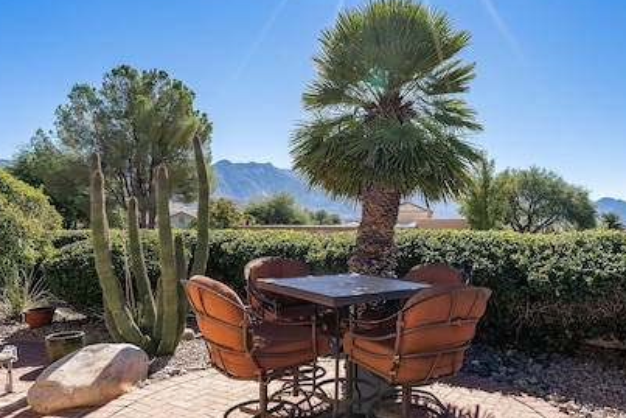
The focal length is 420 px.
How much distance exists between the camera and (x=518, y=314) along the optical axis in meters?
4.99

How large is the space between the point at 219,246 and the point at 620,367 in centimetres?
661

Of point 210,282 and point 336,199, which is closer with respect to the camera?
point 210,282

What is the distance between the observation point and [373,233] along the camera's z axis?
5.24m

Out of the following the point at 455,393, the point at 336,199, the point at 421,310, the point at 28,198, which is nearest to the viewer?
the point at 421,310

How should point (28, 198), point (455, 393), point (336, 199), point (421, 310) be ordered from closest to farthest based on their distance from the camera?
point (421, 310), point (455, 393), point (336, 199), point (28, 198)

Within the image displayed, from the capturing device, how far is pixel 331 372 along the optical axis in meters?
4.64

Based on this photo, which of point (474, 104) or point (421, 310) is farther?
point (474, 104)

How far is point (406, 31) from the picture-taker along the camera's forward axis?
500 cm

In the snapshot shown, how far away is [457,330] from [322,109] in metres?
3.82

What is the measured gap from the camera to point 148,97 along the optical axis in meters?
21.0

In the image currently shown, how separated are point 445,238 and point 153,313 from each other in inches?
164

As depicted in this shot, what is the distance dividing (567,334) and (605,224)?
29.6 m

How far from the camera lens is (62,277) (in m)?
7.62

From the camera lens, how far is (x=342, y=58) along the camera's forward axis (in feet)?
17.6

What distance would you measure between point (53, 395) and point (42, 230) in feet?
18.9

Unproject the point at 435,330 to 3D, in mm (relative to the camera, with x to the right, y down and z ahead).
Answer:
(753, 738, 2457)

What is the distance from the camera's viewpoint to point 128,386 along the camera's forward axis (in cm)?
442

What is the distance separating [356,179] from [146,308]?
326 cm

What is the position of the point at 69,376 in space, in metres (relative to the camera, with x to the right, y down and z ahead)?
(-2.24, 1.59, 4.26)

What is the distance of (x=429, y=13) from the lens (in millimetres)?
5130

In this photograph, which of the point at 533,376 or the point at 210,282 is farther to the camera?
the point at 533,376

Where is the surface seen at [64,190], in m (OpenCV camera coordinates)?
(-11.30, -0.77, 21.77)
